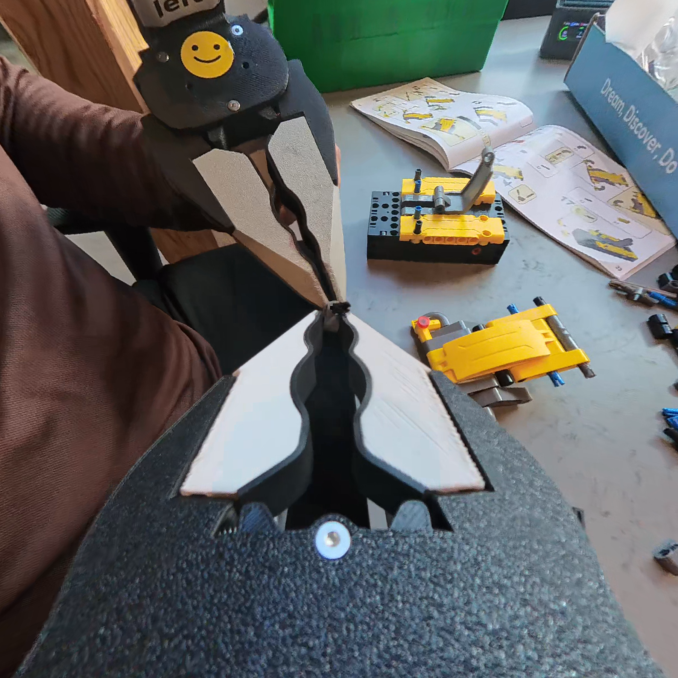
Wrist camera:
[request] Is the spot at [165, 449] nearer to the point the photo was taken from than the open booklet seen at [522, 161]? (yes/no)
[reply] yes
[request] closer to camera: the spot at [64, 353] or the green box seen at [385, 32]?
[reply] the spot at [64, 353]
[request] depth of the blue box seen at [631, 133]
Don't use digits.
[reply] eleven inches
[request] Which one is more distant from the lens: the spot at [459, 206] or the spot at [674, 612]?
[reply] the spot at [459, 206]
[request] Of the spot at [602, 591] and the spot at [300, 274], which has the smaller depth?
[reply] the spot at [602, 591]
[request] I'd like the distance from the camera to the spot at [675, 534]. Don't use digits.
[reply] six inches
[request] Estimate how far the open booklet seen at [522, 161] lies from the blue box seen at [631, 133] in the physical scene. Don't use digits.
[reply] four inches
